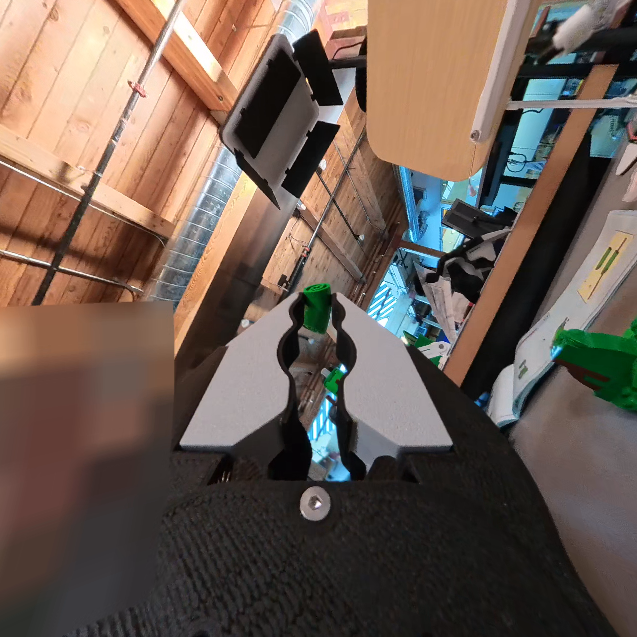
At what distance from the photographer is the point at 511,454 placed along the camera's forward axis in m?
0.06

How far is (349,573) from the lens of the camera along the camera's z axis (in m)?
0.04

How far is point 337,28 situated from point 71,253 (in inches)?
122.61

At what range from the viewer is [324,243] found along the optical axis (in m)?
4.97

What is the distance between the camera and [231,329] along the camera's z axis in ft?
8.30

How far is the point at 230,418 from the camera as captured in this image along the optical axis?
71mm

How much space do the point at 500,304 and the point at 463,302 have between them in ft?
2.29

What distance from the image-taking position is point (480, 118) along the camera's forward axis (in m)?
0.34

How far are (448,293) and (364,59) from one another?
57.2 centimetres

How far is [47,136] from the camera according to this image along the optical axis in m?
1.73

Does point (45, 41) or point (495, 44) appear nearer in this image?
point (495, 44)

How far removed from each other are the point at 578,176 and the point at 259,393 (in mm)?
611

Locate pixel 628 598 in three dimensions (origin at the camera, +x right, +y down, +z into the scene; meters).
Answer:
(0.107, 0.097, 0.092)

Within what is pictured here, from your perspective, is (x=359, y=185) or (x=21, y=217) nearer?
(x=21, y=217)

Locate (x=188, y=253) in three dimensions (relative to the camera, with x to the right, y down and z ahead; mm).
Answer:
(-977, -489, 2005)

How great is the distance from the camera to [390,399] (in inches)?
2.96

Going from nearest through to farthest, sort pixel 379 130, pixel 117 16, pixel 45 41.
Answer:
pixel 379 130 < pixel 45 41 < pixel 117 16
